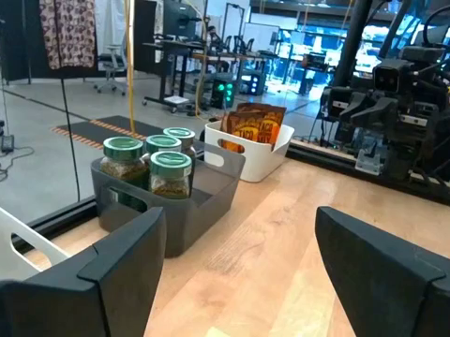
Query: Camera distance of the dark grey bin near (194, 213)? In metres, please. No need to be exact. Just the number.
Result: 0.34
Query: How big is the sideways gap from the hand to the green-lidded spice jar near (124, 167), and which way? In metres, please. No need to be exact. Just the number. Positive means right.
Result: -0.11
Query: Determine how far the end effector tips are from the green lid near (172, 163). In metres, please. No need to be exact. Just the number.
Result: 0.22
